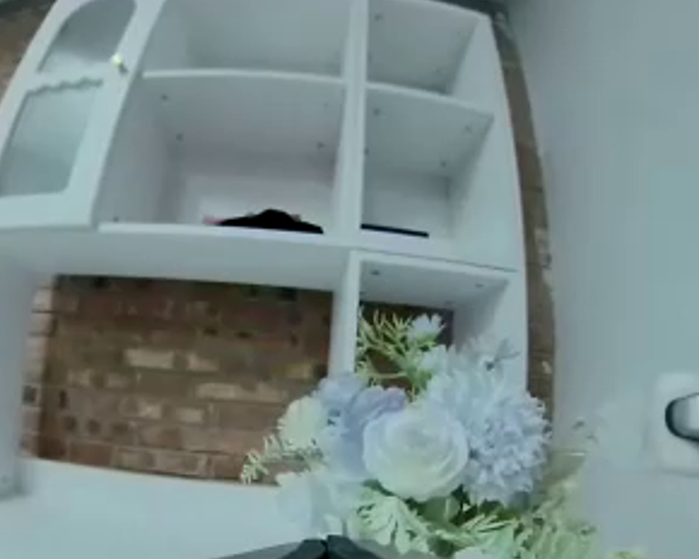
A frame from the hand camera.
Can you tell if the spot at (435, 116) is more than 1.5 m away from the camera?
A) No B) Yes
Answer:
A) No
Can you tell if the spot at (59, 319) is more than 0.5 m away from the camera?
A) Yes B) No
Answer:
A) Yes
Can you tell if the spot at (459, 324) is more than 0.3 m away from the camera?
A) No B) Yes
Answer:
B) Yes
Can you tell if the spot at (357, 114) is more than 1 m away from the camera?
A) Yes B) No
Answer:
B) No
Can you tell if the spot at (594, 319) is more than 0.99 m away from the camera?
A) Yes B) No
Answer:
B) No
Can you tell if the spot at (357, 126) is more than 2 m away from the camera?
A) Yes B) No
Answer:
B) No
